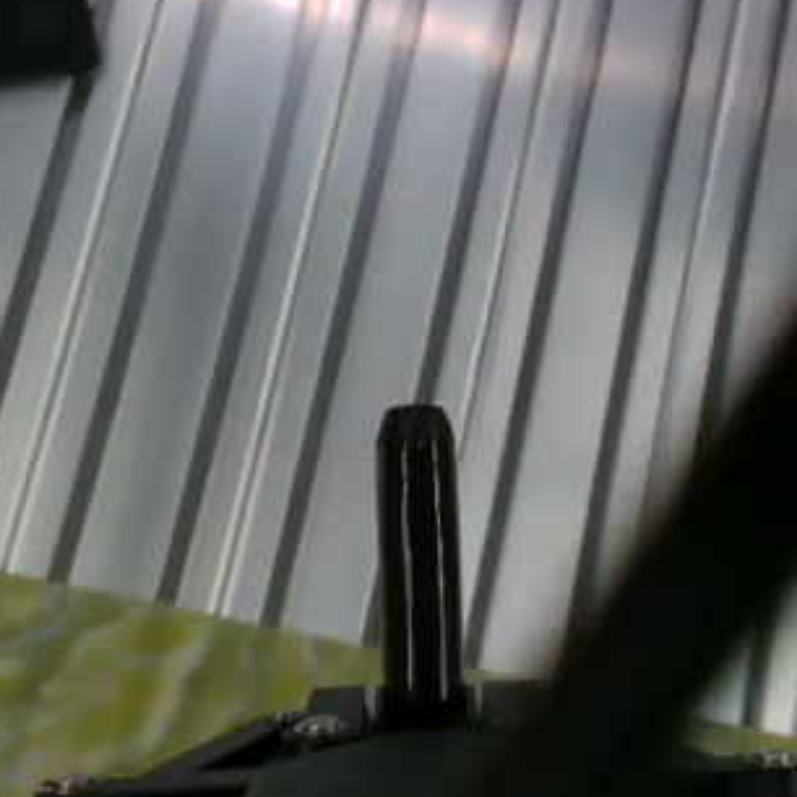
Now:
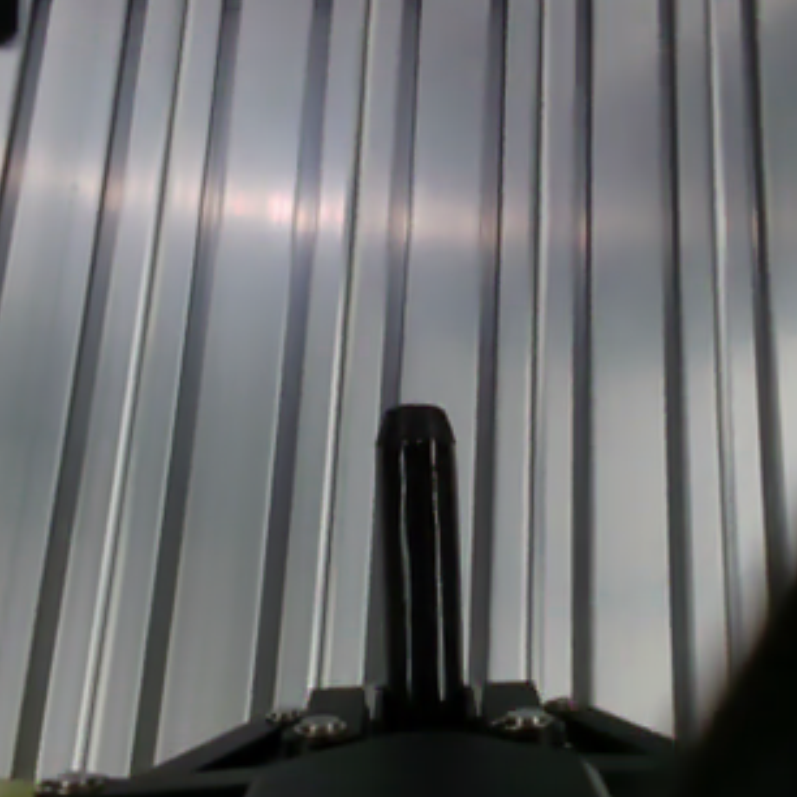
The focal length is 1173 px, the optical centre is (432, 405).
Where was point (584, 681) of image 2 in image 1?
hidden
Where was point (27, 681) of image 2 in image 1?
[179, 511]
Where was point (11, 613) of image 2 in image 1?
[170, 446]
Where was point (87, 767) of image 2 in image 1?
[226, 597]
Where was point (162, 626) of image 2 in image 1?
[306, 480]
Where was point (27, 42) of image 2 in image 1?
out of view
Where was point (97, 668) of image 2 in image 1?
[243, 509]
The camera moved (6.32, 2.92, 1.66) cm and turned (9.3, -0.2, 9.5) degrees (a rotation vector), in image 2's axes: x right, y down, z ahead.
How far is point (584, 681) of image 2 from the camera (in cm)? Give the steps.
In image 1: hidden, so can't triangulate
Depth ≈ 45.0 cm
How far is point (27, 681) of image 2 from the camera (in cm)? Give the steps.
In image 1: (179, 511)
Lens distortion: small
Corrected for the turn = (179, 511) rotated by (-9.3, 0.2, -9.5) degrees = (213, 748)
Parallax in x = 213 − 27 = 186 px
Pixels from centre = 213 − 432 = -219 px
Depth = (focal length × move right − pixels from centre × move ahead) / parallax = (1173 × 6.32 − (-219) × 1.66) / 186 = (7413.36 − (-363.54)) / 186 = 7776.9 / 186 = 41.8 cm
